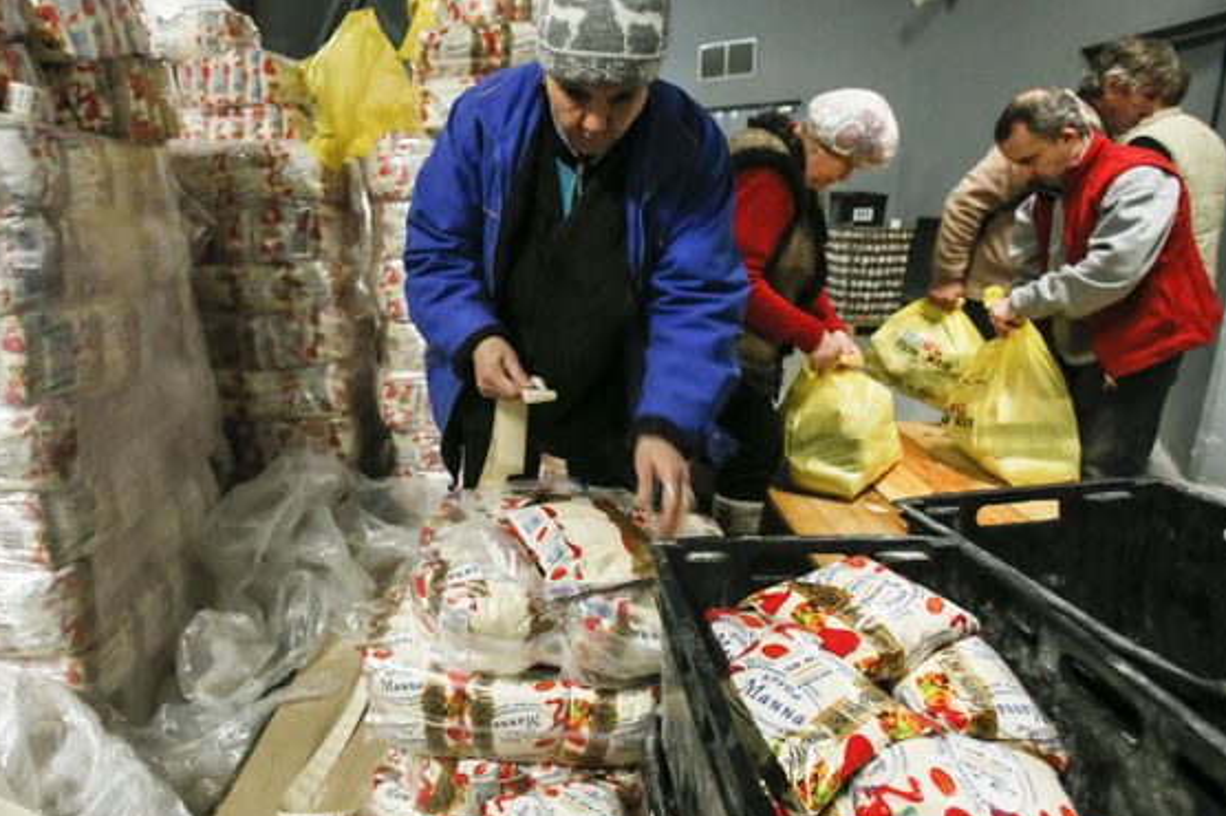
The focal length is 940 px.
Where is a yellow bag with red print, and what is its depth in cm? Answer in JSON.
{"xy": [1017, 413], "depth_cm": 227.0}
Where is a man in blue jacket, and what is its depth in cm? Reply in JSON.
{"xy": [581, 241], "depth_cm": 160.3}
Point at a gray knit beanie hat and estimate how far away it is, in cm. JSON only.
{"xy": [603, 9], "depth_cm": 140.8}
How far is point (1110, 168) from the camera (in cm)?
220.2
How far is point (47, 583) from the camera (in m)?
1.69
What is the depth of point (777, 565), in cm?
132.9
